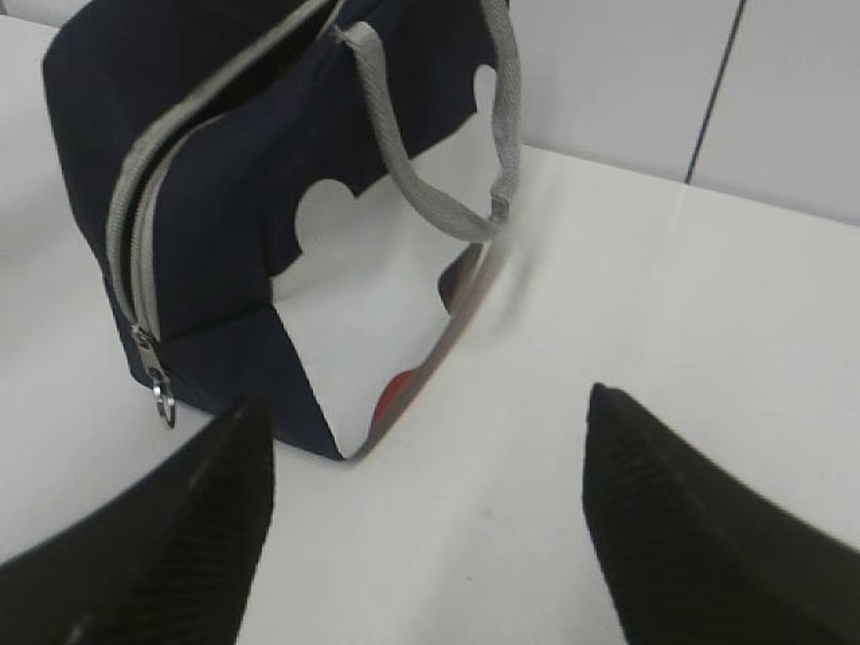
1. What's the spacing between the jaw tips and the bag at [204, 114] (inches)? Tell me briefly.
7.5in.
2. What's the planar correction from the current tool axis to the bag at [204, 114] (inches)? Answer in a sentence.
The gripper should go 3.3in left and 1.2in up.
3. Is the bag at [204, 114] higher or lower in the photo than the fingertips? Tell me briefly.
The bag at [204, 114] is higher in the photo.
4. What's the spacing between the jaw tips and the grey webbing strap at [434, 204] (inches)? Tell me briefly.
7.6in.
